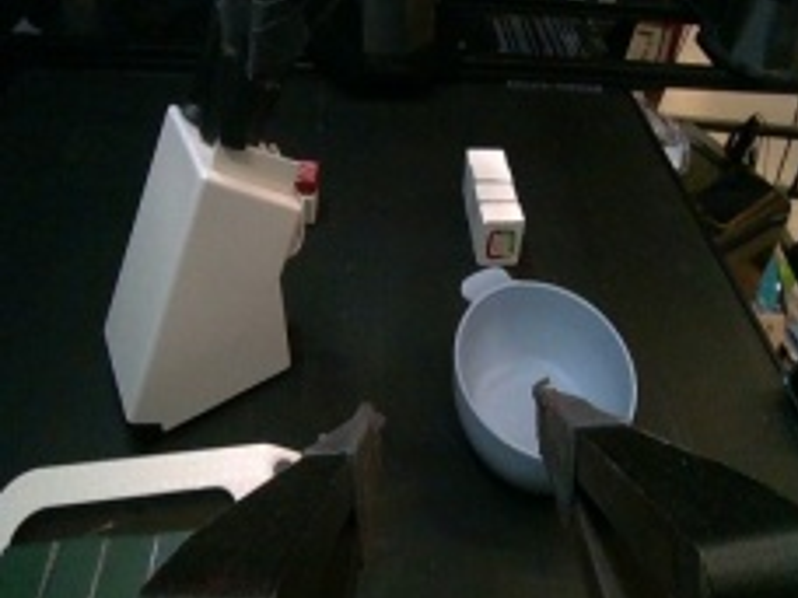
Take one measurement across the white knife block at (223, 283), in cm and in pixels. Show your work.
Physical size ≈ 10.2 cm
Edge pixels: (127, 258), (283, 300)
Size in the image = √((283 - 127)² + (300 - 258)²) = 162 px
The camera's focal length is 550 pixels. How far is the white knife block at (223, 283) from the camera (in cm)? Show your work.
Distance = focal length × physical size / size in the image = 550 × 10.2 / 162 = 34.6 cm
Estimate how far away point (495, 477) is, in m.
0.365
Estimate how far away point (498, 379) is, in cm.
39.6
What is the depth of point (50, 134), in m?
0.532
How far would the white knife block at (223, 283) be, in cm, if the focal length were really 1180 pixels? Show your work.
Distance = focal length × physical size / size in the image = 1180 × 10.2 / 162 = 74.3 cm
